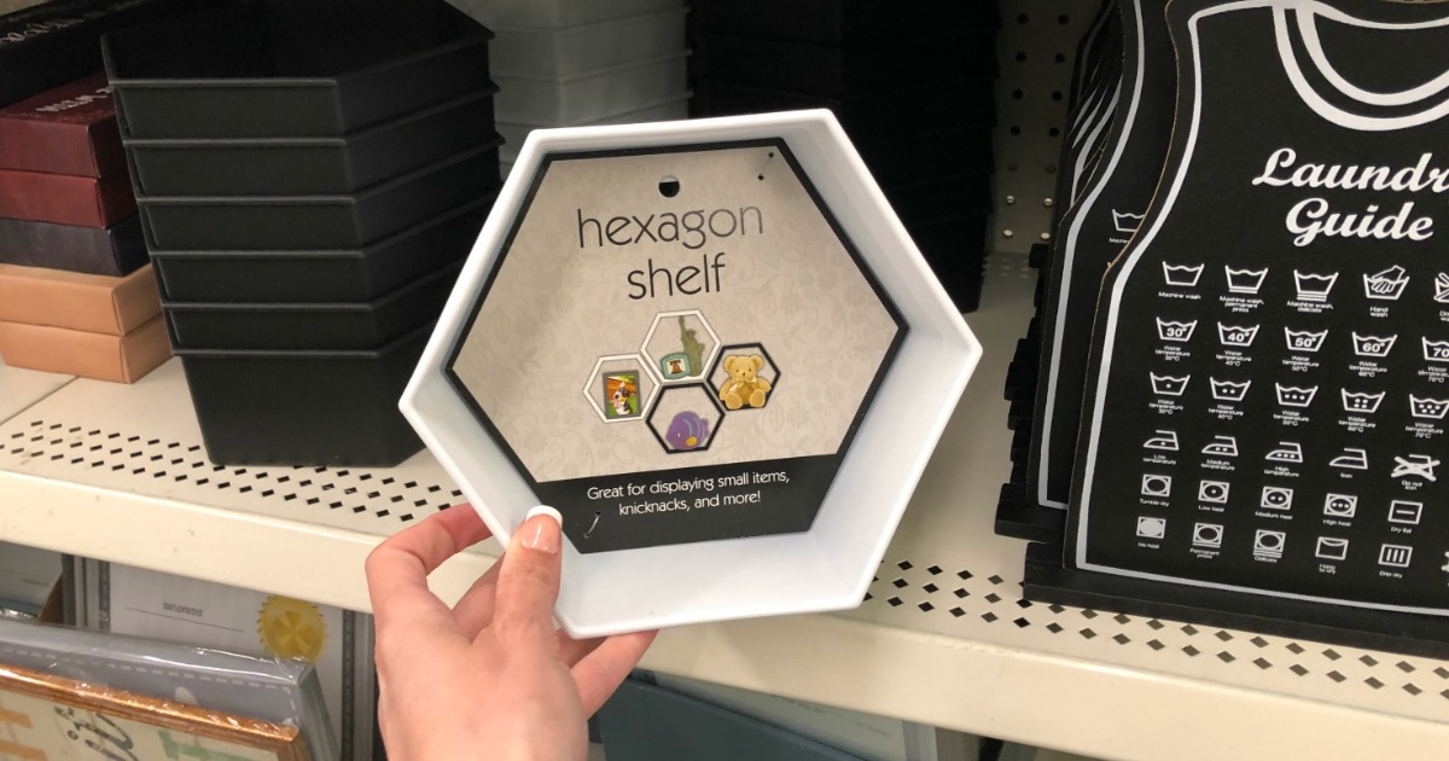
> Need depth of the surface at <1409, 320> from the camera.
~0.518 metres
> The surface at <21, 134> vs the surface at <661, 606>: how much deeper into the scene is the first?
~0.159 metres
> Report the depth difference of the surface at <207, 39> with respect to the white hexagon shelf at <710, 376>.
~0.105 metres
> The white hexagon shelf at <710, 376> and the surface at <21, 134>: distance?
~0.375 metres
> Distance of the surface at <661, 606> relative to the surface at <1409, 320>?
~0.280 metres
